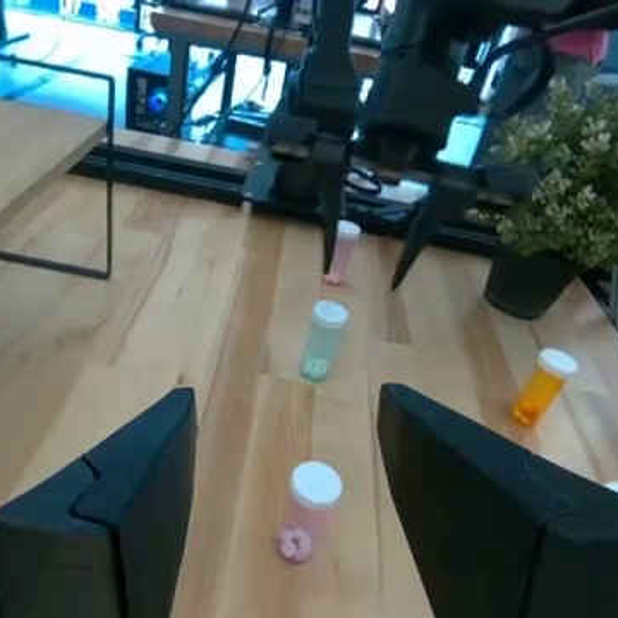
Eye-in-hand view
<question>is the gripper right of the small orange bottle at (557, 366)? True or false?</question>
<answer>false</answer>
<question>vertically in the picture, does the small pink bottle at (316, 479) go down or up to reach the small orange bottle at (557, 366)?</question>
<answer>up</answer>
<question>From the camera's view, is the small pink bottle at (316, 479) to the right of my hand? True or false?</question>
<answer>true</answer>
